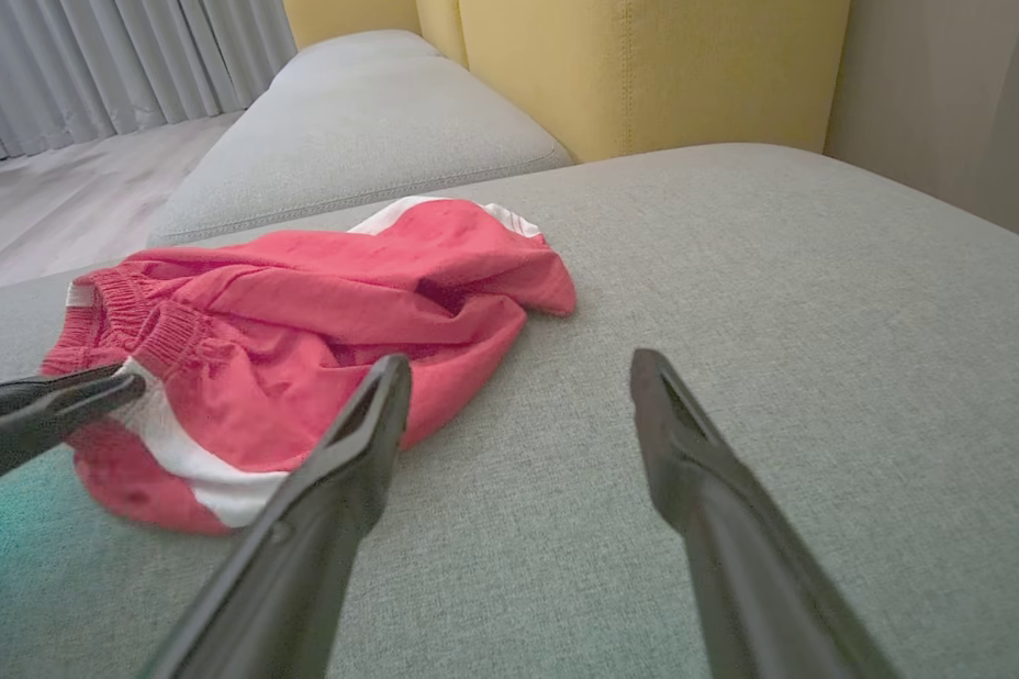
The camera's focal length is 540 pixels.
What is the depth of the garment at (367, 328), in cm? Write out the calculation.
True size ~ 21.0 cm
Edges: (110, 416), (562, 263)
Apparent size = sqrt((562 - 110)**2 + (416 - 263)**2) = 477 px
Depth = focal length * true size / apparent size = 540 * 21.0 / 477 = 23.8 cm
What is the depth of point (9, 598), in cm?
19.5
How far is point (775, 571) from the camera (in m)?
0.063
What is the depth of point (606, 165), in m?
0.520
